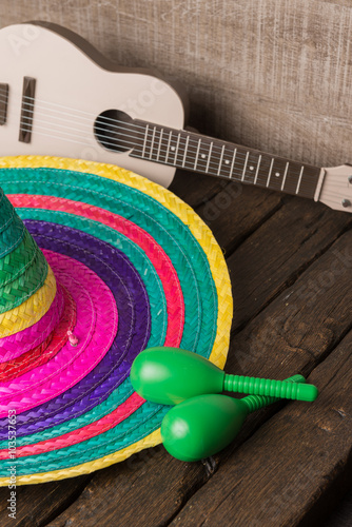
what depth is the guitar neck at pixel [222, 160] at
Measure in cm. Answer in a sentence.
I'd say 117.1 cm.

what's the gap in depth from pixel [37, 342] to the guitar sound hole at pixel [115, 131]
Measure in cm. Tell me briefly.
21.3 cm behind.

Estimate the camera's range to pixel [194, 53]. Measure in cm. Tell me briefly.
About 124.2 cm.

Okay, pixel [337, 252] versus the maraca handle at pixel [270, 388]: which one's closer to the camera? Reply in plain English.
The maraca handle at pixel [270, 388], by the look of it.

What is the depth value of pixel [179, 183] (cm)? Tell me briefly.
Close to 124.0 cm.

